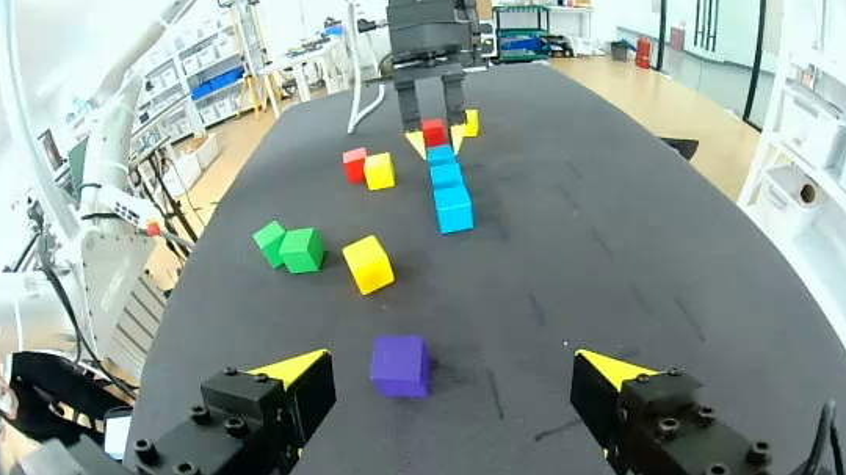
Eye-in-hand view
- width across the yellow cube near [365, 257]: 32 millimeters
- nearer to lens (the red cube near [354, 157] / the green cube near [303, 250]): the green cube
